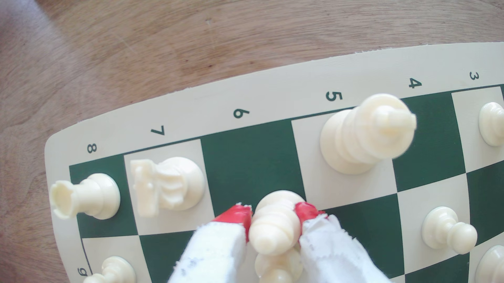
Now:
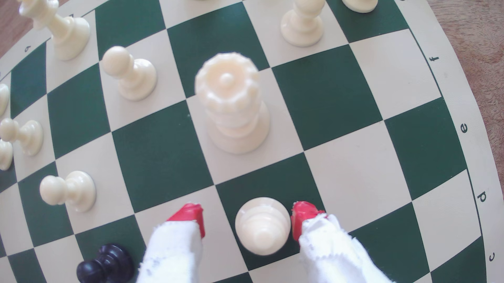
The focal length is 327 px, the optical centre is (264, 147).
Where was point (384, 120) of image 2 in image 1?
out of view
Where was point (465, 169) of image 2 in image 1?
out of view
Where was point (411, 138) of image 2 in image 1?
out of view
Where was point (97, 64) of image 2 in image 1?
[395, 196]
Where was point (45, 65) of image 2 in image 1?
[298, 164]
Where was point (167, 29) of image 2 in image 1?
[467, 173]
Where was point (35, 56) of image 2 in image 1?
[269, 137]
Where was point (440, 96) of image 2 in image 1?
out of view
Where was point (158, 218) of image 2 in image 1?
out of view
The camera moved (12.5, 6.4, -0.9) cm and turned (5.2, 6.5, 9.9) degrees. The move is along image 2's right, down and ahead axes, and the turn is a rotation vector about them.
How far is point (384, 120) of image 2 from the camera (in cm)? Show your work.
Match in image 1: out of view, so can't triangulate
Depth ≈ 13.1 cm
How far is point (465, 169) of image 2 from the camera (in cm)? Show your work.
Match in image 1: out of view, so can't triangulate
Depth ≈ 12.7 cm
